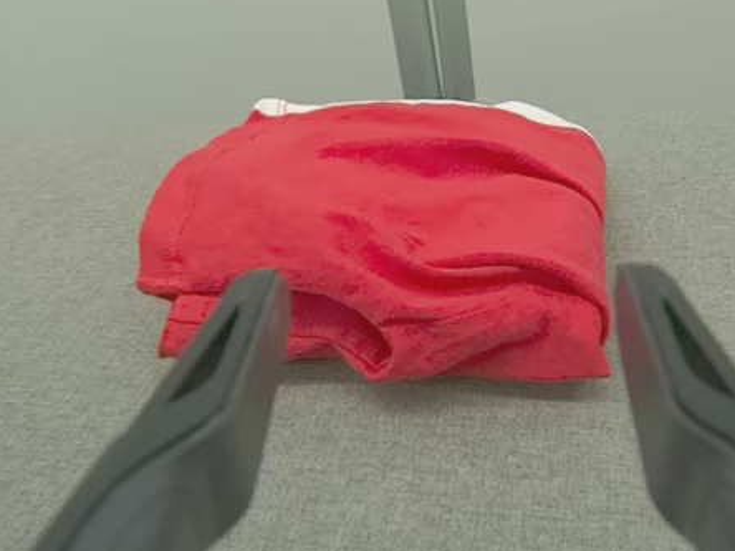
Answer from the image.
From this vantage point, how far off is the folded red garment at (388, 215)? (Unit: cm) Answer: 28.1
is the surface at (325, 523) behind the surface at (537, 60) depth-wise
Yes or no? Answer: No.
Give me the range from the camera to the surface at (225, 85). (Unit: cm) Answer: 87.6
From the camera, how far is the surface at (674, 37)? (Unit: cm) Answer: 71.6
